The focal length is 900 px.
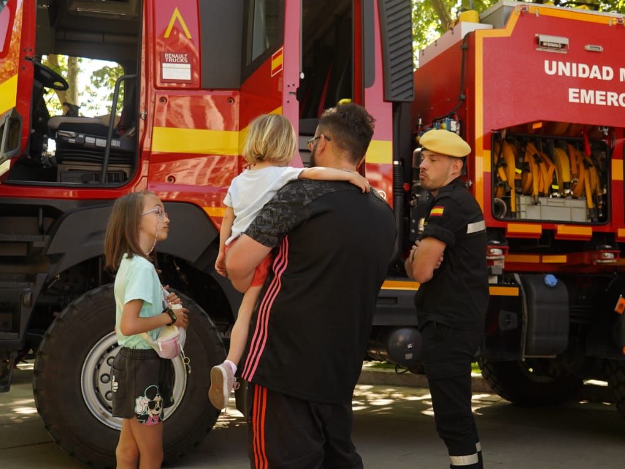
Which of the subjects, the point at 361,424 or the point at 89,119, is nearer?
the point at 89,119

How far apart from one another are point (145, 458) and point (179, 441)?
1619mm

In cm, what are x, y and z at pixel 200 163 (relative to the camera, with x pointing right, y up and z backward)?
(-68, 43, -544)

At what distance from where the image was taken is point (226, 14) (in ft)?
18.1

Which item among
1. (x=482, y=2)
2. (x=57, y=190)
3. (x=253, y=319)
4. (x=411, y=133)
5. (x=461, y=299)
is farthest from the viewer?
(x=482, y=2)

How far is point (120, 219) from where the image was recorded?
3701 millimetres

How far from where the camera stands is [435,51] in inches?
256

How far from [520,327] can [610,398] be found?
3.87 ft

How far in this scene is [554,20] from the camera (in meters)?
6.08

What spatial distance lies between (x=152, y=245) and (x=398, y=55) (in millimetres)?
2626

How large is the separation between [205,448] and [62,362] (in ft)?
4.63

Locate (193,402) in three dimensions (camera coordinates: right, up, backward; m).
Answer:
(-0.68, -0.97, -5.19)

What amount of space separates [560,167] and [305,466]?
4.05 meters

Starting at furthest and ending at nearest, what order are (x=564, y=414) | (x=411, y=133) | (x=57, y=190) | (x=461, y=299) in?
(x=564, y=414) > (x=411, y=133) > (x=57, y=190) > (x=461, y=299)

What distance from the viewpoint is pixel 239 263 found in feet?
9.29

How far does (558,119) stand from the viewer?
5.98 meters

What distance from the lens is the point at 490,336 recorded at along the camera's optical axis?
5.99 m

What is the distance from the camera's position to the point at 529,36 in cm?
599

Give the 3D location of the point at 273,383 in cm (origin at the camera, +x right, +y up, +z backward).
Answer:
(-12, -46, -277)

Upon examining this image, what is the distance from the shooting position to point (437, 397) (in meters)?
4.02

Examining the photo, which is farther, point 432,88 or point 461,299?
point 432,88

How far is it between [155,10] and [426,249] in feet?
8.14

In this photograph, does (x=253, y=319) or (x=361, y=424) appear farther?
(x=361, y=424)
